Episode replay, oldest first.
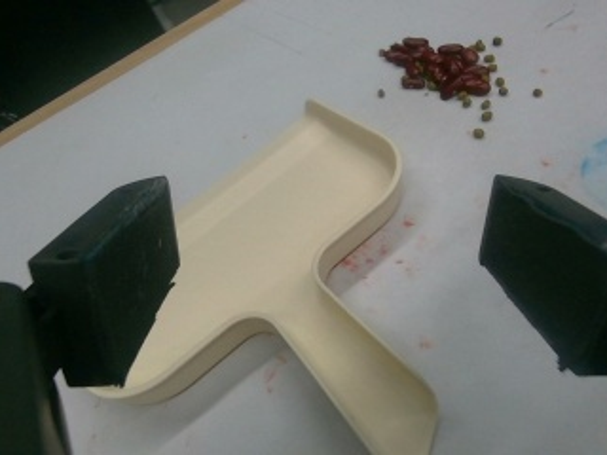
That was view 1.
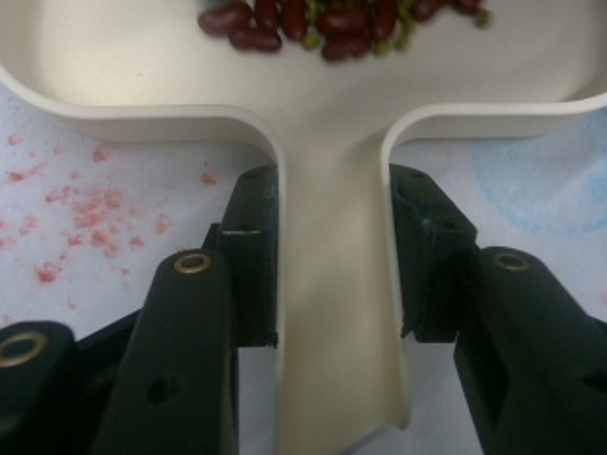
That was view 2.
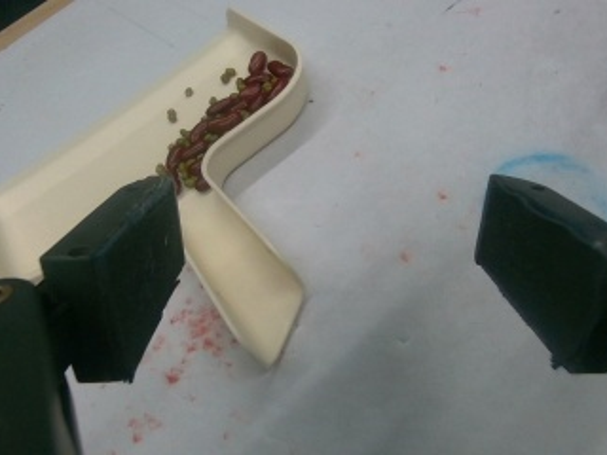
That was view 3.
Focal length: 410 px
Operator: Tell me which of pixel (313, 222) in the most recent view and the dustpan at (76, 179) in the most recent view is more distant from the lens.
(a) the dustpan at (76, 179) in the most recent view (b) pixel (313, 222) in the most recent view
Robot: (a)
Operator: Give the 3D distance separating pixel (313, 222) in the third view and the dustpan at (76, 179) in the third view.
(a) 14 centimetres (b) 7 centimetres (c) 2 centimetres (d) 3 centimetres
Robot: (a)
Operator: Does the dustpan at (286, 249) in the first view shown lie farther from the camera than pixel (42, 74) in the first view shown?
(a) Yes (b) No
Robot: (b)
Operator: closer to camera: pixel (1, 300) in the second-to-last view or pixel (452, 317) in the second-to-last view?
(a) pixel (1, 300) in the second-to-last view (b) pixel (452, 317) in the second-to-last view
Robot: (b)
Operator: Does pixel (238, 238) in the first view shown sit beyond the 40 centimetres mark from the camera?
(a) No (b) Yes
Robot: (a)
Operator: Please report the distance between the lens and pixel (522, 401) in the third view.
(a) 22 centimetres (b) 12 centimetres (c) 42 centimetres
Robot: (b)
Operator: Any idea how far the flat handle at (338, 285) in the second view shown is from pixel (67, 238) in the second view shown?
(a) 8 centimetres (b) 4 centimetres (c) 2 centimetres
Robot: (a)
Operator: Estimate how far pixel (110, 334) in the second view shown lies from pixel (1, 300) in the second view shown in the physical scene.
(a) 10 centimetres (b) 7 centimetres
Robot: (b)
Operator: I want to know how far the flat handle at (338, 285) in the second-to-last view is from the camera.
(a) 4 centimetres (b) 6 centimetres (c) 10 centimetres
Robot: (c)
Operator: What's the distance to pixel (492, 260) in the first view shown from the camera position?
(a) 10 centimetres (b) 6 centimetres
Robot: (a)
